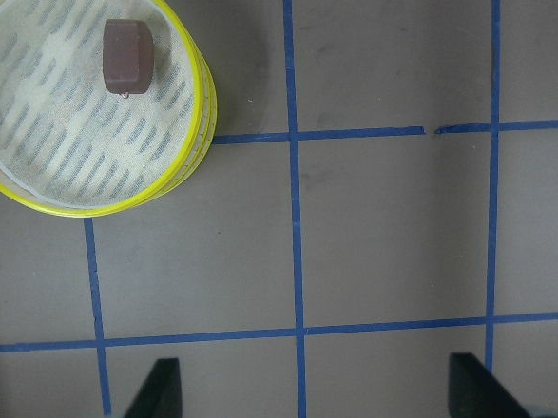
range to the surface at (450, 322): 55 cm
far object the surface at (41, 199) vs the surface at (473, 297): The surface at (473, 297)
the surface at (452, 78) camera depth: 50 cm
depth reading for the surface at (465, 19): 49 cm
